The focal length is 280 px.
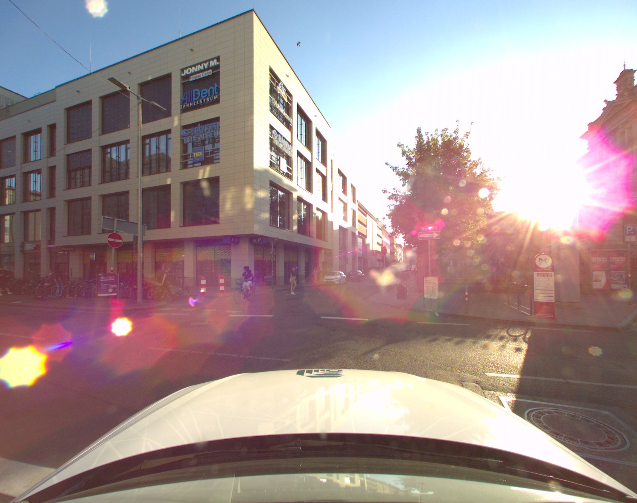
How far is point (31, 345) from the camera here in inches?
229

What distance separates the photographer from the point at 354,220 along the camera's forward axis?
179 ft

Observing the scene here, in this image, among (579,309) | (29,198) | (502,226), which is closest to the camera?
(579,309)

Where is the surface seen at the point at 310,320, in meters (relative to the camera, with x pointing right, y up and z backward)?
(-0.23, -2.00, -8.12)

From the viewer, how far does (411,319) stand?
9058mm

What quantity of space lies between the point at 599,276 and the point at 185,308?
1930 centimetres

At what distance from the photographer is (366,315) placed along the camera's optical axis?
942 centimetres

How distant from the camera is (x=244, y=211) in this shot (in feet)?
63.2

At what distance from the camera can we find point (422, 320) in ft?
28.6

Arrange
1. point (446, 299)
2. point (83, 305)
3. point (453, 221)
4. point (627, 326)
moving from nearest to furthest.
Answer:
point (627, 326) < point (83, 305) < point (446, 299) < point (453, 221)

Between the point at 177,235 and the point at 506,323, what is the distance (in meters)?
21.1

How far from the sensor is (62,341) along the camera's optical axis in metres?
6.04

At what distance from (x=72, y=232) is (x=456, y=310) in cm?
3368

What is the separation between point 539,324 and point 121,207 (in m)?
64.8

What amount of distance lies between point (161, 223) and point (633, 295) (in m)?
59.0

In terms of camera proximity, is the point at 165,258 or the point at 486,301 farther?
the point at 165,258

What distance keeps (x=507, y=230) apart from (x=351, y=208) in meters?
33.0

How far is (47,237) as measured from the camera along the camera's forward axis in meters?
29.6

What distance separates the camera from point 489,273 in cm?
1553

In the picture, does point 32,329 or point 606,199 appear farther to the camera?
point 606,199

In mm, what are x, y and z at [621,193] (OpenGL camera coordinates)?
(26233, 4895, -24752)

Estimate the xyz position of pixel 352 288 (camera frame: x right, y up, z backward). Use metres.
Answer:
(2.84, -3.04, -23.06)

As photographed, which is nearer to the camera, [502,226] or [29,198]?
[29,198]
